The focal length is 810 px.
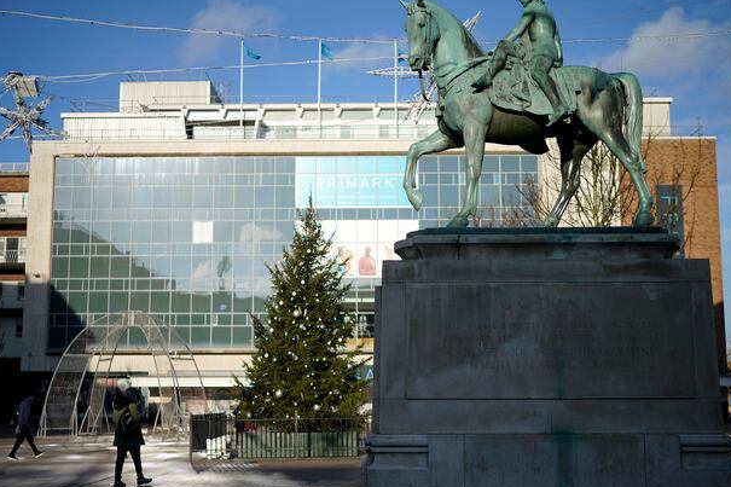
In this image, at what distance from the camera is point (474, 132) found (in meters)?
9.66

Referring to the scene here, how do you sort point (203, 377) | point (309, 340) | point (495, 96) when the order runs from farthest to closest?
point (203, 377) > point (309, 340) > point (495, 96)

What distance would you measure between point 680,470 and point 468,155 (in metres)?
4.16

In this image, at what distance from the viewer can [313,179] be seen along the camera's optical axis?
56517 millimetres

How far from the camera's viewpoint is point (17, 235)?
61.3 metres

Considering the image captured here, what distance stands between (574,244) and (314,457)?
16.5m

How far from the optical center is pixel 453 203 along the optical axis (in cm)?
5489

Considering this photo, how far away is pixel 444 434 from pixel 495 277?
1789 millimetres

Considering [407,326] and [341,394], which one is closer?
[407,326]

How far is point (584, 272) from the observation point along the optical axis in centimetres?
880

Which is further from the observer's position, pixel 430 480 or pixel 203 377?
pixel 203 377

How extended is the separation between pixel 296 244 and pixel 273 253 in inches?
1149

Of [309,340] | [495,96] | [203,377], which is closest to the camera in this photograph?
[495,96]

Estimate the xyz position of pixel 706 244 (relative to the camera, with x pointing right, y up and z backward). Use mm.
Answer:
(26915, -104, -64158)

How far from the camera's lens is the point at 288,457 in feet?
78.0

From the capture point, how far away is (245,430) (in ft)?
79.0

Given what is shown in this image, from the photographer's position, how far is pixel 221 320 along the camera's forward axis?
180ft

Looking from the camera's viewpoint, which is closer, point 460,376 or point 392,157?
point 460,376

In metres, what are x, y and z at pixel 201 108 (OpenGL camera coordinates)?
(-13.54, 11.14, -67.04)

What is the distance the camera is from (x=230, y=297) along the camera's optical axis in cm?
5522

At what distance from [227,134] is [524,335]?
53.3 m

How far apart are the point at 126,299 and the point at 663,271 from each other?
51.0 metres

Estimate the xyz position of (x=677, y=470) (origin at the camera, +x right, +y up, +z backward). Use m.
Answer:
(3.19, -2.32, -8.22)
